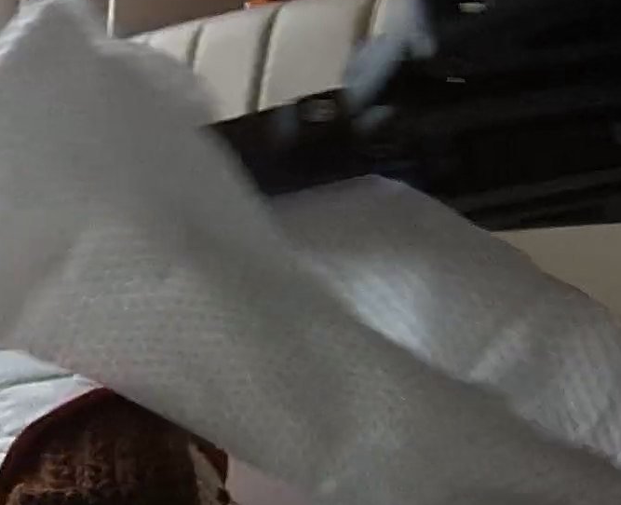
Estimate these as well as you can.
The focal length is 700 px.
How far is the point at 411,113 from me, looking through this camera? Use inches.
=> approx. 4.1 in
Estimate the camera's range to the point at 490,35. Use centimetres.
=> approx. 9.0 cm
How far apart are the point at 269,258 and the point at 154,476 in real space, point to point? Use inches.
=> approx. 2.0 in
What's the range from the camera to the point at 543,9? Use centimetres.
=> approx. 8.5 cm
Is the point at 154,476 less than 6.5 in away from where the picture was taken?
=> yes
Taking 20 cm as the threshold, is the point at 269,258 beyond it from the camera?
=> no
